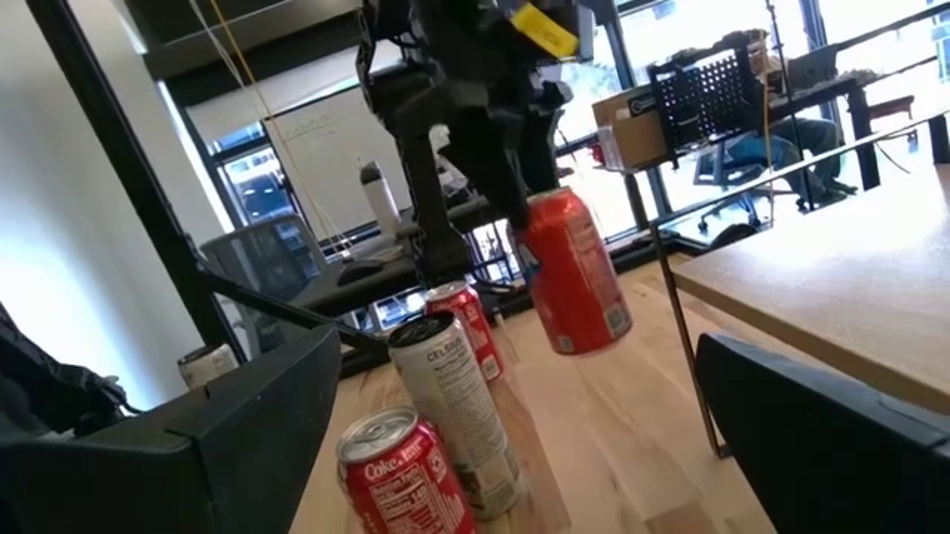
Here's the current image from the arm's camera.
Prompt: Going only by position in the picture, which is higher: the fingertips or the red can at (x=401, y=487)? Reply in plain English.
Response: The fingertips are higher in the picture.

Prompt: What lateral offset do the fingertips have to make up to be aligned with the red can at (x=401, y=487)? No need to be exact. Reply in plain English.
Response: That's 2 in left.

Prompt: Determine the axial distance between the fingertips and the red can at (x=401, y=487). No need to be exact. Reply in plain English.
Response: Roughly 5 in.

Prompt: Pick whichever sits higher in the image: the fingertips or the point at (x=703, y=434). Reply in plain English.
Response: The fingertips are higher in the image.

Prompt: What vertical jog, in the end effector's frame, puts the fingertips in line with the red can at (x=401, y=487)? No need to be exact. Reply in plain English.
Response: 6 in down in the tool frame.

